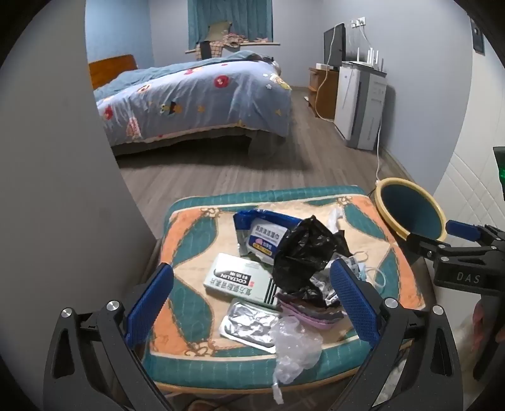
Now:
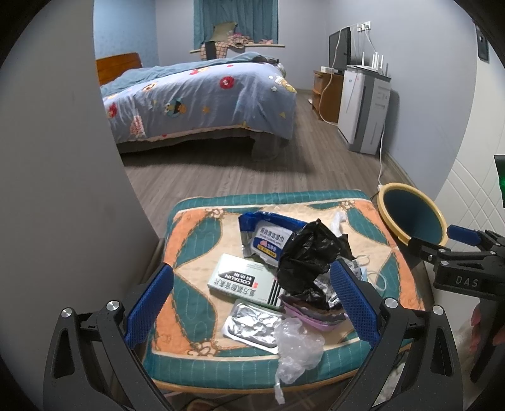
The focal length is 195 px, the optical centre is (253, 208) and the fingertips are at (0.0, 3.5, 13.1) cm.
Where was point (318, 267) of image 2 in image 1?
[314, 265]
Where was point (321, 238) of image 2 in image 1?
[316, 235]
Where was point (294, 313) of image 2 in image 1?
[291, 312]
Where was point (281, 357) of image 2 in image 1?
[279, 356]
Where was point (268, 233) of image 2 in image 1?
[263, 231]
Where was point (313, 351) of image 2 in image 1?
[311, 350]
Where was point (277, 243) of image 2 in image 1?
[273, 241]
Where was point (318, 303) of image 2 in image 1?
[315, 301]
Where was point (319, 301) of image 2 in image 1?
[316, 299]
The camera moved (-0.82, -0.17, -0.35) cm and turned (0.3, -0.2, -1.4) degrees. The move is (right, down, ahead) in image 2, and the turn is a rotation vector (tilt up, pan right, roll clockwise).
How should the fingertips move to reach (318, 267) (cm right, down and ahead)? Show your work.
In image 1: (314, 265)
Lens distortion: small
Corrected for the turn = (314, 265) rotated by (-0.3, 0.2, 1.4) degrees = (313, 268)
Shift in x = 313 - 318 = -5 px, too small to triangulate
Estimated depth ≈ 24.7 cm
Right of the camera ≈ 8.9 cm
Down from the camera ≈ 8.0 cm
From the fingertips = (right, down, depth) - fingertips = (8.9, 8.0, 24.7) - (0.0, 3.5, 13.1) = (8.9, 4.5, 11.6) cm
If I closed now, would that point be between the fingertips? no
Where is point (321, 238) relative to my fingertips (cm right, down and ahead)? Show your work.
In image 1: (316, 235)
Lens distortion: small
Corrected for the turn = (316, 235) rotated by (-0.3, 0.2, 1.4) degrees = (316, 238)
Shift in x = 316 - 321 = -5 px, too small to triangulate
Estimated depth ≈ 25.8 cm
Right of the camera ≈ 9.5 cm
Down from the camera ≈ 4.2 cm
From the fingertips = (right, down, depth) - fingertips = (9.5, 4.2, 25.8) - (0.0, 3.5, 13.1) = (9.5, 0.7, 12.7) cm
If I closed now, would that point be between the fingertips? no
